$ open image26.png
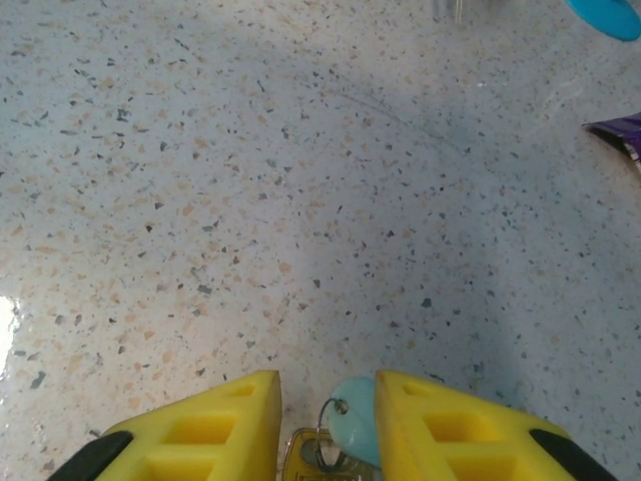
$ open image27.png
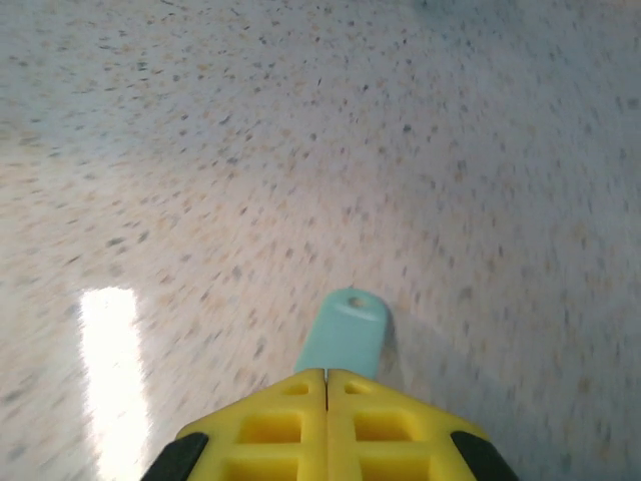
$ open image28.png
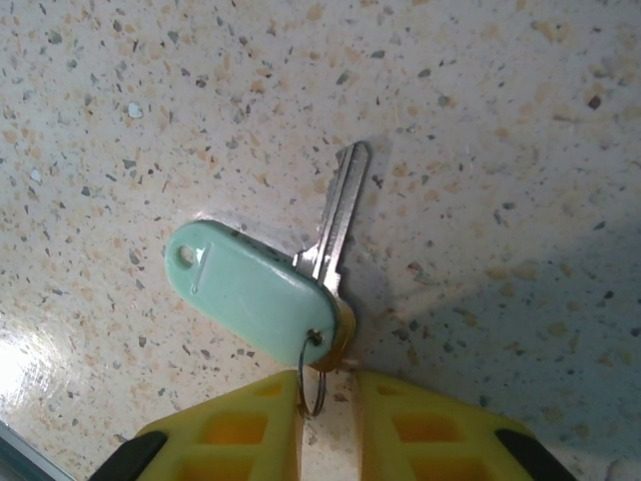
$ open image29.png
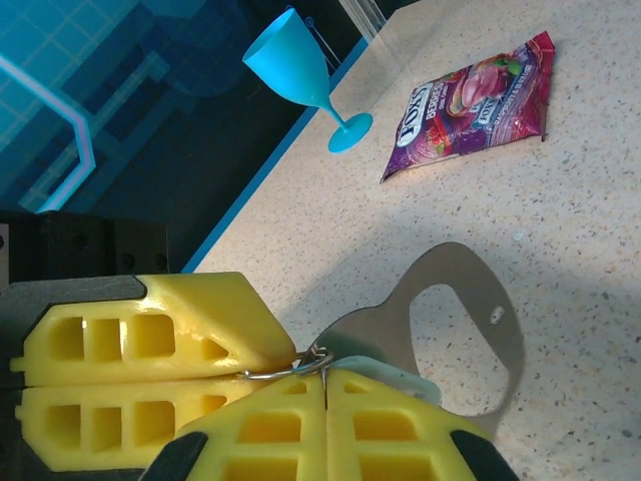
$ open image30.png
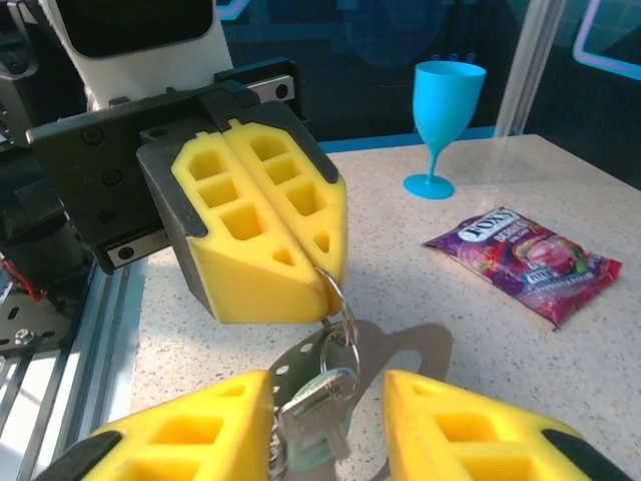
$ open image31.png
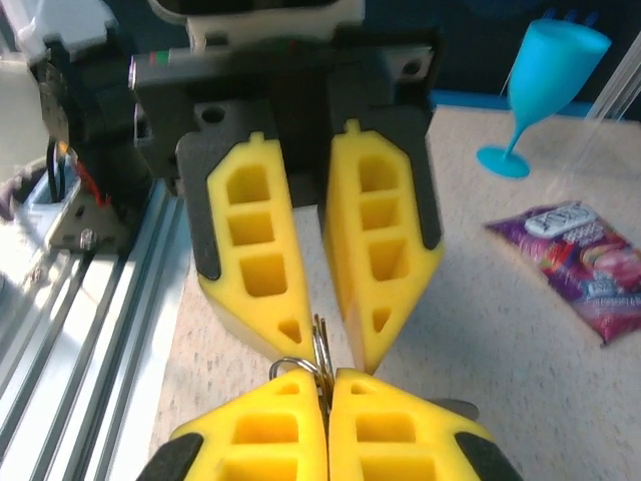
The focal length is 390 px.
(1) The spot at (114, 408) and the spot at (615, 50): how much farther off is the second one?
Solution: about 0.395 m
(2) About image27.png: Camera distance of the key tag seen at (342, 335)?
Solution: about 0.119 m
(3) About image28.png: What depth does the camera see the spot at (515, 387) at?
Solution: about 0.082 m
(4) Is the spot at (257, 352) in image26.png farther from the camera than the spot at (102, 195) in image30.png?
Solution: no
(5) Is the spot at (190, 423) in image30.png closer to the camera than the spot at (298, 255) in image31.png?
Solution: yes
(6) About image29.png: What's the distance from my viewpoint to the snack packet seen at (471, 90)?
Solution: about 0.368 m
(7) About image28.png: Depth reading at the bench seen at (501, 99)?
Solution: about 0.072 m
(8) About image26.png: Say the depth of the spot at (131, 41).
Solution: about 0.146 m
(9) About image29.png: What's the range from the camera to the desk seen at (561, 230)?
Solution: about 0.264 m
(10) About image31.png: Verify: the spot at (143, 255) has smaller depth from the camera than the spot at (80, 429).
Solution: no
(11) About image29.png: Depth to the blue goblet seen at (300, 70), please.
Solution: about 0.459 m
